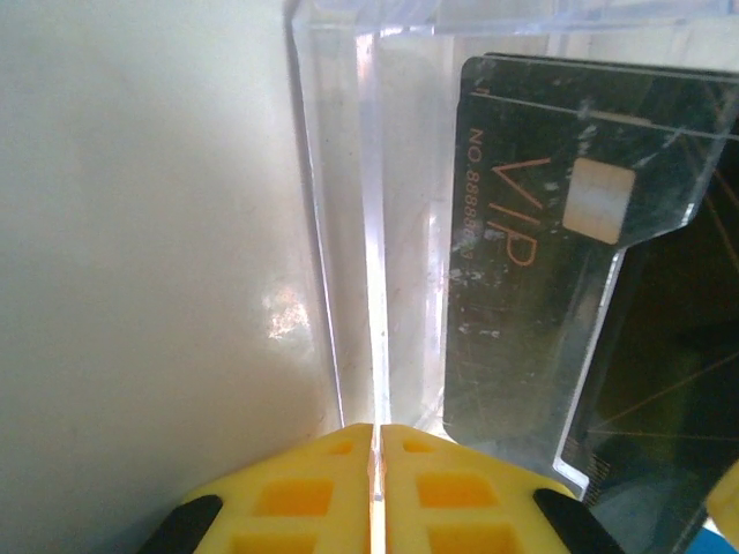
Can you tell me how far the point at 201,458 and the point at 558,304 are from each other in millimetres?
60

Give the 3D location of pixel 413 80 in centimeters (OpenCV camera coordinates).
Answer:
(0.7, -3.1, 7.1)

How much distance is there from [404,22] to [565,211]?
0.121ft

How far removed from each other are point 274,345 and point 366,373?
28 mm

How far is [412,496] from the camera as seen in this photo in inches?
2.46

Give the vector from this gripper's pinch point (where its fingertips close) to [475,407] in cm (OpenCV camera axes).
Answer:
(2.0, -0.8, 0.0)

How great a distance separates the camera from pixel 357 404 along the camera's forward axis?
0.096 metres

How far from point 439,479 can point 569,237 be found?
42 millimetres

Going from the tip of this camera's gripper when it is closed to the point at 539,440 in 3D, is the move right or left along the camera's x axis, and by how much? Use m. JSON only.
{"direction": "right", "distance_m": 0.031}

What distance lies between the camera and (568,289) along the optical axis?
0.072m

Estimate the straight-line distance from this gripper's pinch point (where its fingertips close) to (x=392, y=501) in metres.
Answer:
0.033

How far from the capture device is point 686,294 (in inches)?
2.54

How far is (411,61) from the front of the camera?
6.9 cm

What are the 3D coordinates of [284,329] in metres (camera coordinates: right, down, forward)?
(-0.014, 0.008, 0.073)

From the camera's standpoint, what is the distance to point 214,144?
0.171ft

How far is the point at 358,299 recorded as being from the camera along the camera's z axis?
84mm

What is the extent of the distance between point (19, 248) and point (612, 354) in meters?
0.080

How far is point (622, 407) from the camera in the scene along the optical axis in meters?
0.075

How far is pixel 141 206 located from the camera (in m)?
0.047

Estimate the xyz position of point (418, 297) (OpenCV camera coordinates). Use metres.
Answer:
(0.009, 0.004, 0.087)
